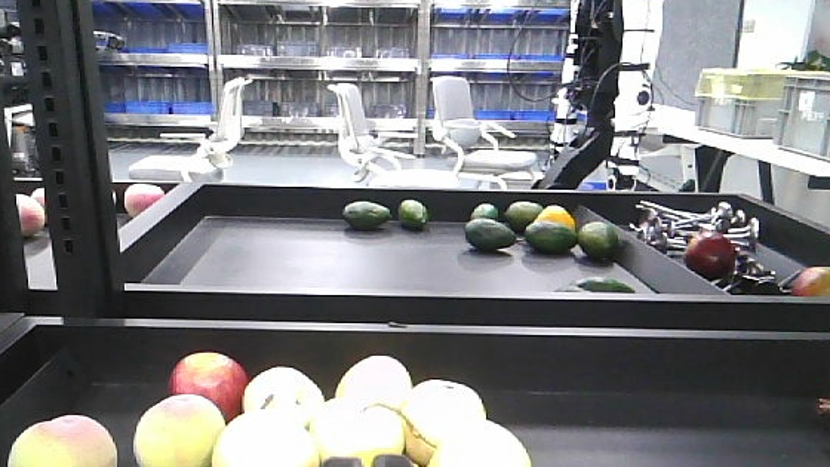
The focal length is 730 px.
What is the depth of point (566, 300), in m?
0.907
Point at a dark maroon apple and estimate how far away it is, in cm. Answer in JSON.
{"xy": [709, 255], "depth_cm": 118.9}
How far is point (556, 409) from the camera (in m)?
0.787
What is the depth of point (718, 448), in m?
0.715
